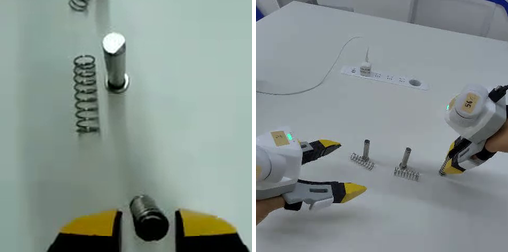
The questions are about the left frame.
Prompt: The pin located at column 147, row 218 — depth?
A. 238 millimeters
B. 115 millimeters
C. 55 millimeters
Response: B

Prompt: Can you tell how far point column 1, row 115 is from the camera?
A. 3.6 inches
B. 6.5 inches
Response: B

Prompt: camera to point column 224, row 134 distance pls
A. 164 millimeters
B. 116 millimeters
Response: A

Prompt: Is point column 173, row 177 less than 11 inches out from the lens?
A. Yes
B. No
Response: A

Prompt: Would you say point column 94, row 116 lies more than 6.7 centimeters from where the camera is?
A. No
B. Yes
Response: B

